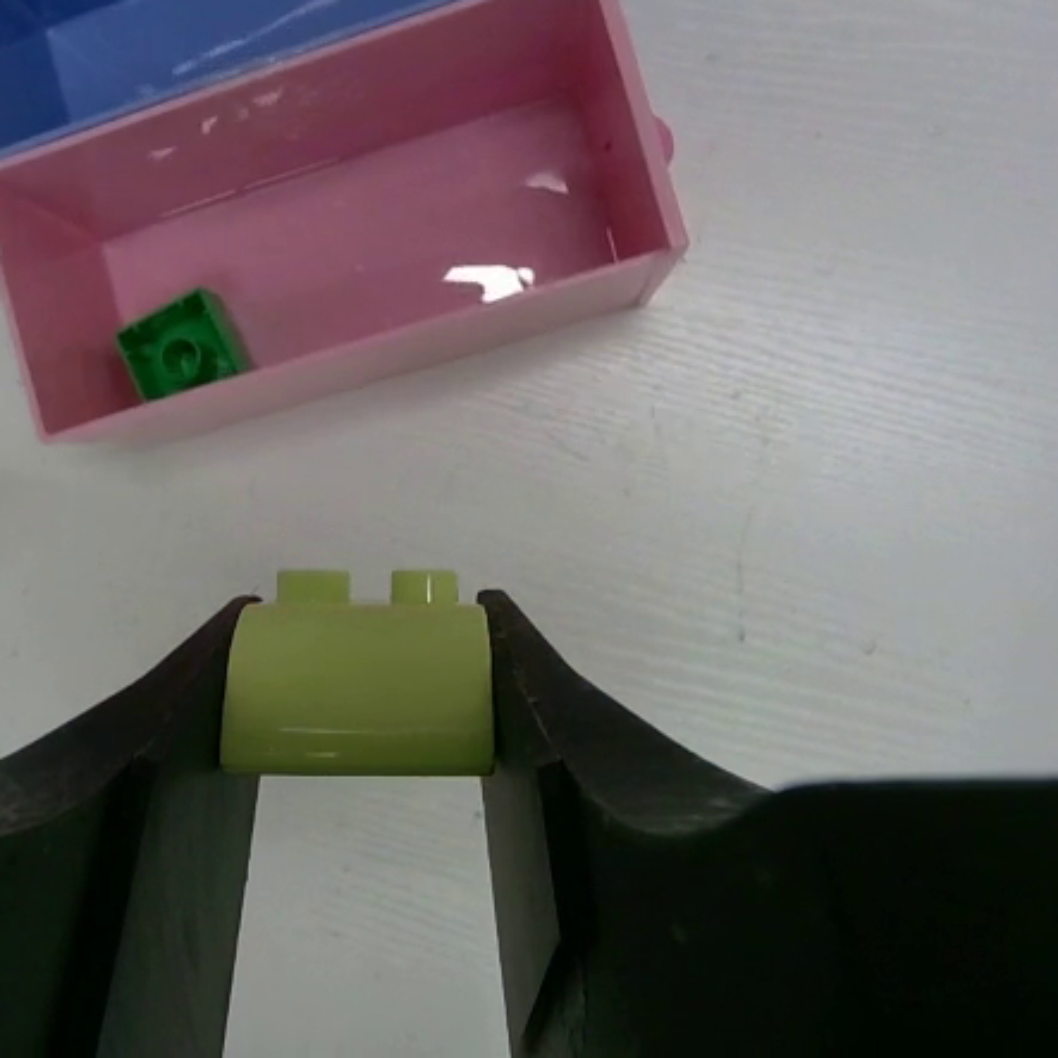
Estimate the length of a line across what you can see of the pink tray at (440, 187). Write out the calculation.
Physical span ≈ 16.7 cm
Opposite edges: (10, 313), (651, 114)
Span in the image = √((651 - 10)² + (313 - 114)²) = 671 px
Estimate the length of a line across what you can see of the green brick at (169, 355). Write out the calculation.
Physical span ≈ 3.4 cm
Opposite edges: (133, 374), (231, 325)
Span in the image = √((231 - 133)² + (374 - 325)²) = 110 px
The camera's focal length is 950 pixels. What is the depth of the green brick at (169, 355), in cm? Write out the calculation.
Distance from the camera = focal length × physical span / span in the image = 950 × 3.4 / 110 = 29.4 cm
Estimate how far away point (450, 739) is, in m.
0.110
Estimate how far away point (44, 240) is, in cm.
26.9
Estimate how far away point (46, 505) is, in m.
0.318
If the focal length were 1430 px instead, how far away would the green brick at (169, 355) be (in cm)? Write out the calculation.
Distance from the camera = focal length × physical span / span in the image = 1430 × 3.4 / 110 = 44.2 cm
